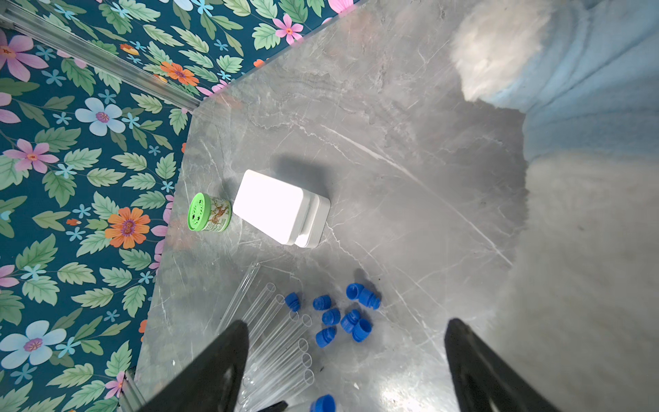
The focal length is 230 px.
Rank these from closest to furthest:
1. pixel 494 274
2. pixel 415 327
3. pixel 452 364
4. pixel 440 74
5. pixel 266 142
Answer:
pixel 452 364, pixel 494 274, pixel 415 327, pixel 440 74, pixel 266 142

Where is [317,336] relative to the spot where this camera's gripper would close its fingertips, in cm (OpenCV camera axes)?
(-2.6, 9.4, 16.9)

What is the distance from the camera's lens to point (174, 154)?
28.09 inches

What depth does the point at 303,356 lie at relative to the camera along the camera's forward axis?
0.29 meters

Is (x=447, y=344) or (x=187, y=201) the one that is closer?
(x=447, y=344)

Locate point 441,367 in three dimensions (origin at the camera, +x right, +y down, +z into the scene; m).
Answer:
(0.087, 0.134, 0.199)

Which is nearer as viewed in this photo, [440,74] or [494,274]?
[494,274]

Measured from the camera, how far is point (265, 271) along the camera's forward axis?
363 millimetres

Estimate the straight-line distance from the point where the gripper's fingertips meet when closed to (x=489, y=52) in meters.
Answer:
0.14

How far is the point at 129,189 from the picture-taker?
0.64m

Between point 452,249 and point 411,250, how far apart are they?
39mm

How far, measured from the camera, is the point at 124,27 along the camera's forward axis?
1.630 feet

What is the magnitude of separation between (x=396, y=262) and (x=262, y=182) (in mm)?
203

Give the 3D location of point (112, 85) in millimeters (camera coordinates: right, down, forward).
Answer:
(-602, -283, 609)

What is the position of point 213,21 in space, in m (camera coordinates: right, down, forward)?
(-0.249, -0.328, 0.453)

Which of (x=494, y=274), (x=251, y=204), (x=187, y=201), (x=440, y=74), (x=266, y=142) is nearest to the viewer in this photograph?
(x=494, y=274)

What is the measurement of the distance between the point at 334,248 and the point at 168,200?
662 mm

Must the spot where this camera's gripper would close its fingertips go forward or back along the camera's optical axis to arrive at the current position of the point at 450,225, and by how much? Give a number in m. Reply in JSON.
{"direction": "forward", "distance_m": 0.123}

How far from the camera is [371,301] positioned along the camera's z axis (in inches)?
9.31

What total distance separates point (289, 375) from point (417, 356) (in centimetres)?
17.5

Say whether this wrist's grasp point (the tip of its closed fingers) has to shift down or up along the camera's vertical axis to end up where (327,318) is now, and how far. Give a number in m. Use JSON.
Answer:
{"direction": "down", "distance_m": 0.072}

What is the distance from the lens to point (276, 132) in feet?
1.39

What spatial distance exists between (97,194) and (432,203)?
0.80 meters

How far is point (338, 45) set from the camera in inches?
14.68

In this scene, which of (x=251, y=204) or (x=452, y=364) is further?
(x=251, y=204)

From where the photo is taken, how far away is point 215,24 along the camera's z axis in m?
0.46

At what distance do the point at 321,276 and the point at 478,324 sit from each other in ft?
0.57
